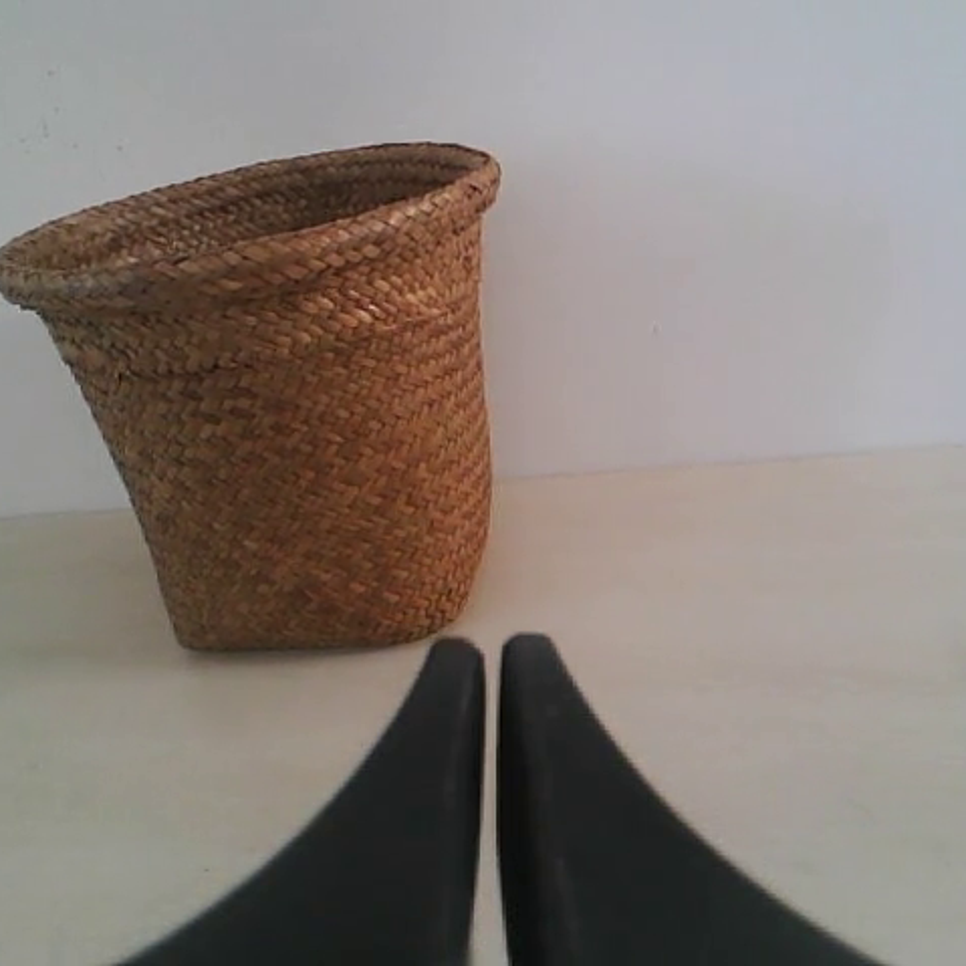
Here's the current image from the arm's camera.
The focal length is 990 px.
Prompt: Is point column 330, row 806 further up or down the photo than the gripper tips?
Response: Down

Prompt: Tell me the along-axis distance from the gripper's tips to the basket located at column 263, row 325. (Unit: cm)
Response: 33.8 cm

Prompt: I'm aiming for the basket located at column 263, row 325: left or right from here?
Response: Left

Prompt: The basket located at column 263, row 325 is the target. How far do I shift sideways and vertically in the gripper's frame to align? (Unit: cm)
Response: 10.2 cm to the left, 3.5 cm down

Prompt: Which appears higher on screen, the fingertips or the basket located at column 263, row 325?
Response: The basket located at column 263, row 325

